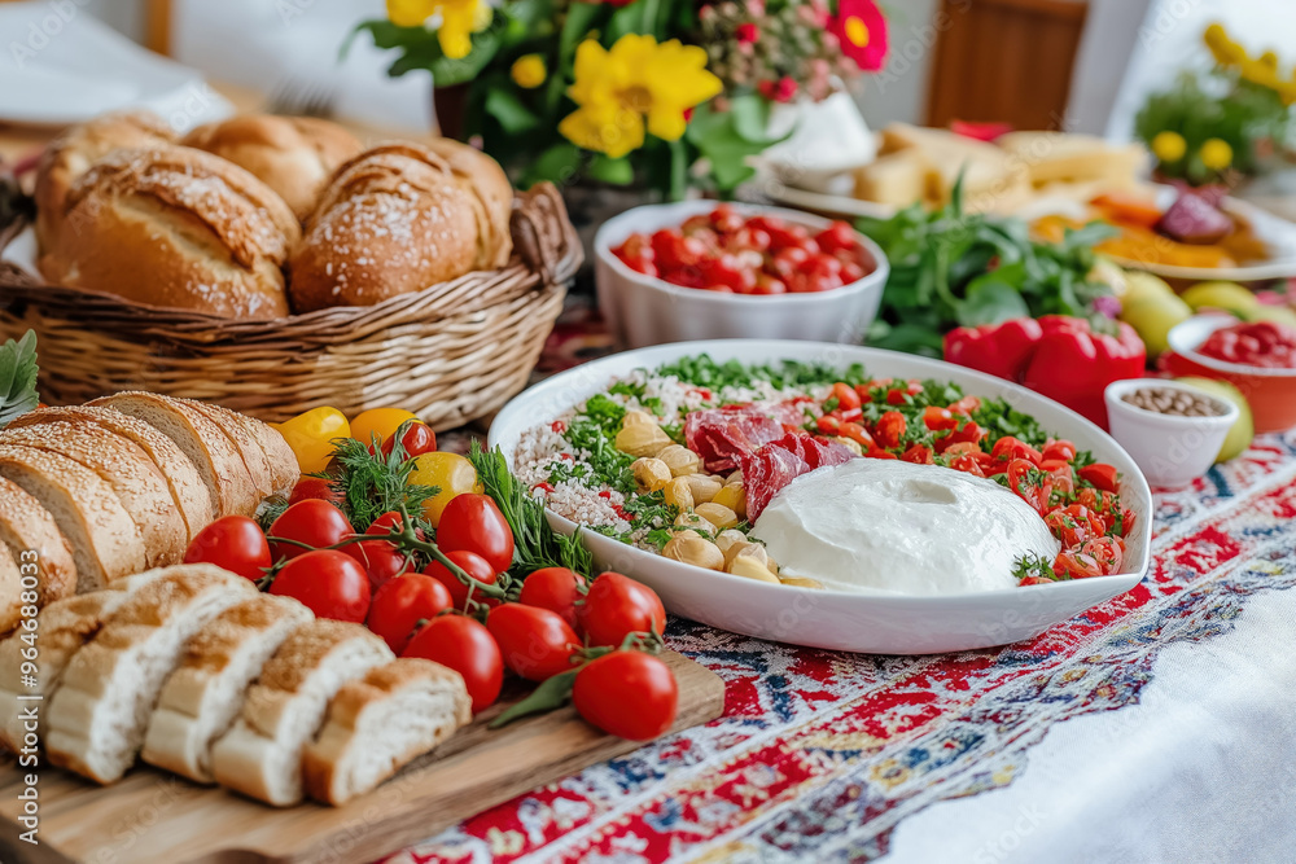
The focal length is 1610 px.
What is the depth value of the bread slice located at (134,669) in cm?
64.9 cm
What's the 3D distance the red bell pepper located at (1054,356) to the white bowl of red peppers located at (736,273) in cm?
20.0 cm
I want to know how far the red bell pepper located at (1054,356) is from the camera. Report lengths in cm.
97.0 cm
